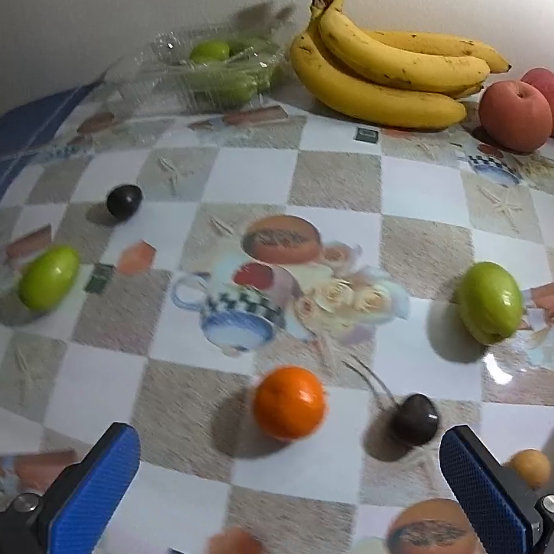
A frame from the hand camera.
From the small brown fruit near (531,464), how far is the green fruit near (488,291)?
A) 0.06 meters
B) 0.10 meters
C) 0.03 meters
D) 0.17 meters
B)

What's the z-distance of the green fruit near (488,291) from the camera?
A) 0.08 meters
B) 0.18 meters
B)

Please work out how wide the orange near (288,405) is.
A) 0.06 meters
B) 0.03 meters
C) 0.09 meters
B)

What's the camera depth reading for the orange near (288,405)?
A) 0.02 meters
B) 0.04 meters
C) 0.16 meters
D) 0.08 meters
C)

